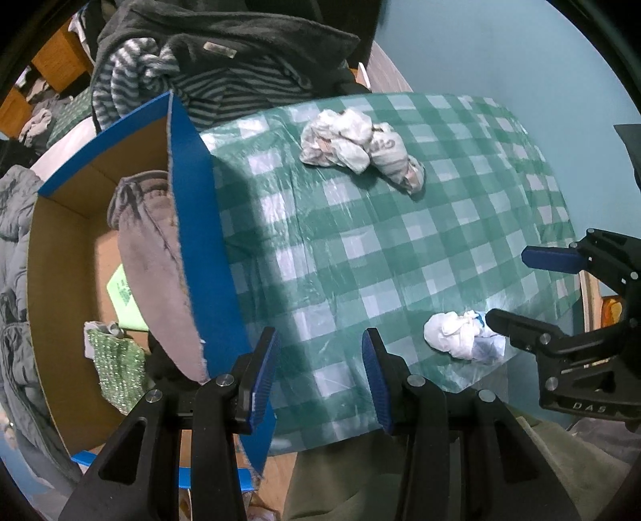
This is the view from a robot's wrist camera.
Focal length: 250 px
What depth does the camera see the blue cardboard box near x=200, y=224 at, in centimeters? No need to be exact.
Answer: 17 centimeters
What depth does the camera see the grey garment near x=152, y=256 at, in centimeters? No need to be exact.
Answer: 18 centimeters
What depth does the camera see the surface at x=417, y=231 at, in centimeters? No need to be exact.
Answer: 24 centimeters
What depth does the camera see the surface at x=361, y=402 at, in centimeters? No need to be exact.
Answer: 21 centimeters
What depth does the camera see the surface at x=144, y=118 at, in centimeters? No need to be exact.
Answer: 15 centimeters
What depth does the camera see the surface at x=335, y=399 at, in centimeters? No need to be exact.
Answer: 21 centimeters
